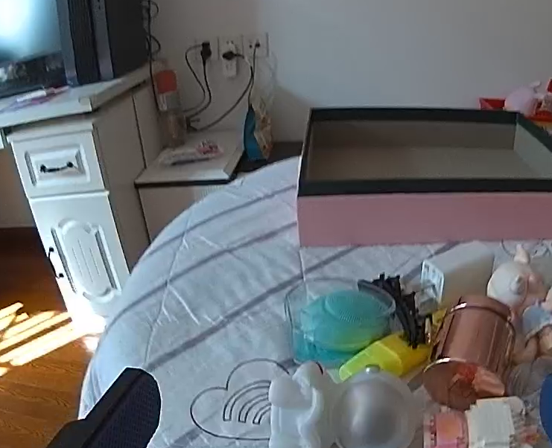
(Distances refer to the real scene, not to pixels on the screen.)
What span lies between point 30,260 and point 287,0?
1.51 metres

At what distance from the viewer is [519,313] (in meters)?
0.26

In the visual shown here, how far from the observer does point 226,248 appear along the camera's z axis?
15.62 inches

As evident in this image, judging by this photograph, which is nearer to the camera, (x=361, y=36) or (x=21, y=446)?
(x=21, y=446)

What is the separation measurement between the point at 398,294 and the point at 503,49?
4.782 ft

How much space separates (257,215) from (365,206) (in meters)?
0.12

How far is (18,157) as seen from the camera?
45.92 inches

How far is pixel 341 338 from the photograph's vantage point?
264 mm

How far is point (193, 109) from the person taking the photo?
160.8 centimetres

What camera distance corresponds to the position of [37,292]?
1.65 m

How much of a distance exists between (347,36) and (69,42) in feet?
2.95

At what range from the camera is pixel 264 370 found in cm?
26.6

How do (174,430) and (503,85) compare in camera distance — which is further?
(503,85)

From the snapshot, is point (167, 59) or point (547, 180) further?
point (167, 59)

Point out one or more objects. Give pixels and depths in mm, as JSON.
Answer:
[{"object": "white desk", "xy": [59, 152], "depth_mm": 1148}, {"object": "copper cup", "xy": [469, 353], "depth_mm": 212}, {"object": "pink open box", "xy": [451, 212], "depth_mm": 366}]

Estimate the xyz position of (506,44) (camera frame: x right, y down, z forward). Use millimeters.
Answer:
(786, -645, 1372)

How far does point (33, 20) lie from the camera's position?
4.488 ft

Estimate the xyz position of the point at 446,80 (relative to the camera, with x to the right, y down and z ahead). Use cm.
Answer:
(58.1, -50.8, 146.8)
